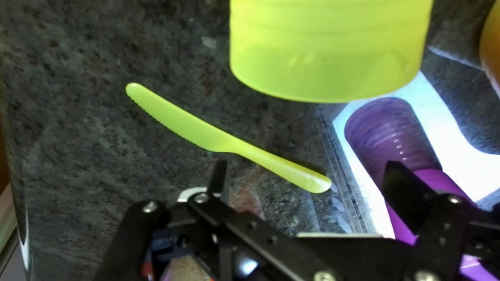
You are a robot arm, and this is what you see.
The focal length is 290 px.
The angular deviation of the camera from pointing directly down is 44°.
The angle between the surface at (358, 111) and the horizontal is 0°.
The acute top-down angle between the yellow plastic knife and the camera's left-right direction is 35°.
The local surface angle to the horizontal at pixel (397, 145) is 0°.
